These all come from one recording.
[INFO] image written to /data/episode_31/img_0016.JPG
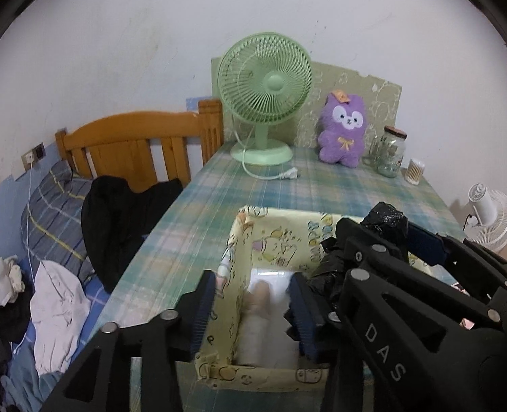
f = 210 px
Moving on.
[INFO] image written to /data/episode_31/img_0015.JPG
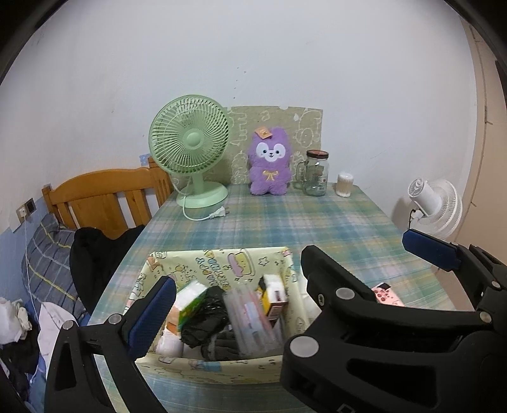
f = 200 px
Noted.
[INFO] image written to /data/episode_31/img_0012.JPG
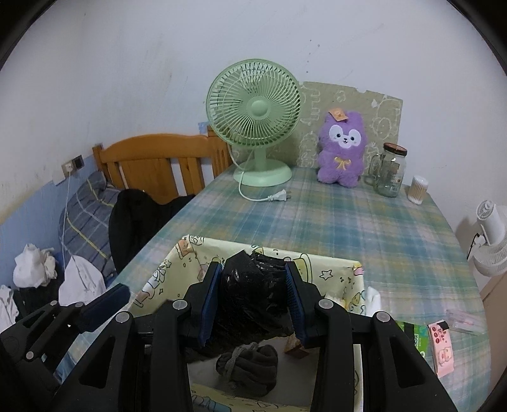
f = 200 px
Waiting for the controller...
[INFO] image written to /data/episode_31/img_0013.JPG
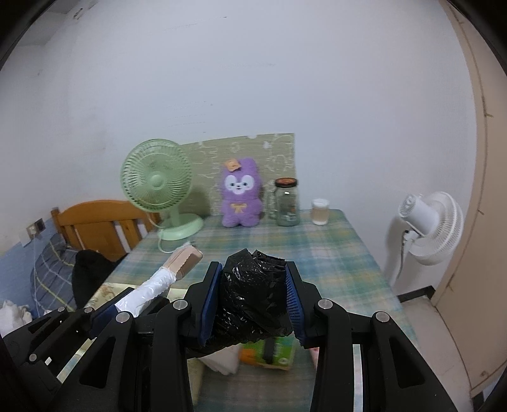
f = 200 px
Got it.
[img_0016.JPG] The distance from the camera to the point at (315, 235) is 0.208m.
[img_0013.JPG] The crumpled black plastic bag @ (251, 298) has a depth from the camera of 0.092m.
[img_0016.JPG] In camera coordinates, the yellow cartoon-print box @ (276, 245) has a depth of 0.221m.
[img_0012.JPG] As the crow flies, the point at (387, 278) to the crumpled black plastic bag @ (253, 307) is 0.271m.
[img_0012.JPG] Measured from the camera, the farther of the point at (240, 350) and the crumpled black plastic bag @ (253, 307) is the point at (240, 350).
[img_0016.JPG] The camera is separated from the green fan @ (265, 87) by 0.366m.
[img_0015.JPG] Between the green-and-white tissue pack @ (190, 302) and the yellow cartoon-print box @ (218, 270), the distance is 0.070m.
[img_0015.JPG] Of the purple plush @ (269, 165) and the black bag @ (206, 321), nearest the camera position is the black bag.
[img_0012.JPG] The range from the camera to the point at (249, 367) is 0.140m.
